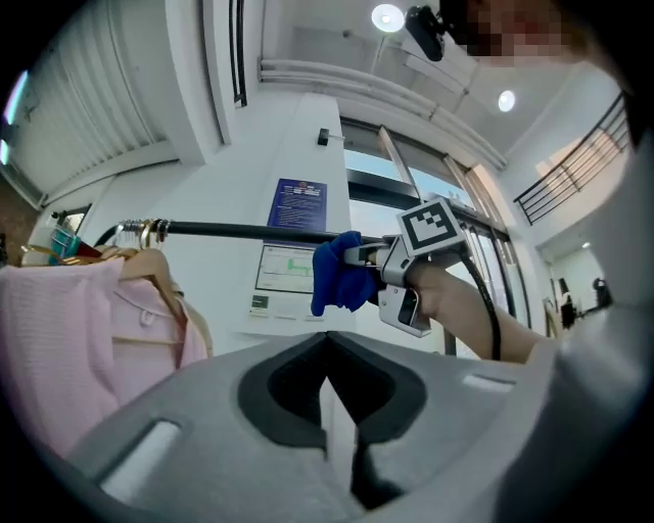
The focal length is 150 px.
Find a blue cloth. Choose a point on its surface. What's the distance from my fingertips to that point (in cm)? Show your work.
Where the fingertips would meet: pixel (336, 330), depth ≈ 11.0 cm
Blue cloth: pixel (339, 284), depth ≈ 23.9 cm
Ahead = object depth − fingertip depth = 23.9 − 11.0 = 12.9 cm
Right of the fingertips ≈ 1.3 cm
Down from the fingertips ≈ -1.4 cm
Distance = √(ahead² + right² + down²) = √(12.9² + 1.3² + (-1.4)²) = 13.0 cm
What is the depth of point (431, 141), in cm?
234.1
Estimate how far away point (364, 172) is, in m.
1.407
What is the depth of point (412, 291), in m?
0.170
